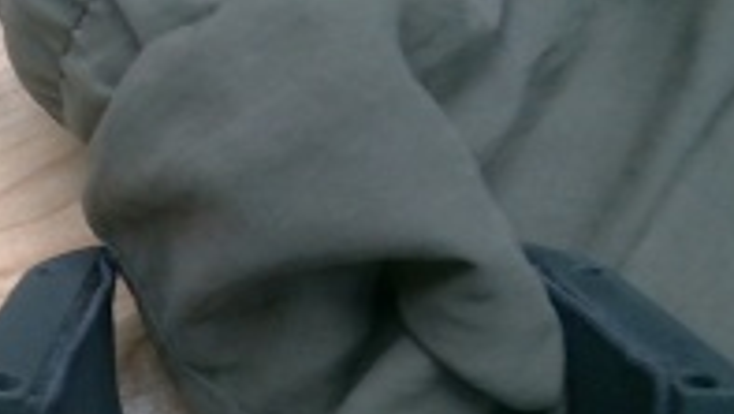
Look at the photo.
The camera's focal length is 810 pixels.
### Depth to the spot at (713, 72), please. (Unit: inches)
approx. 5.6 inches

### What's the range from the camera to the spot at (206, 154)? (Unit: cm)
approx. 8.4 centimetres

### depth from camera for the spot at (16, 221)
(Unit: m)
approx. 0.115 metres

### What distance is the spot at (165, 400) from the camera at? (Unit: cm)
approx. 9.2 centimetres

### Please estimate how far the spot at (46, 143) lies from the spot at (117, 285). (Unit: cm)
approx. 4.0 centimetres

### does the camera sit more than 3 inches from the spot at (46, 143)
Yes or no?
yes

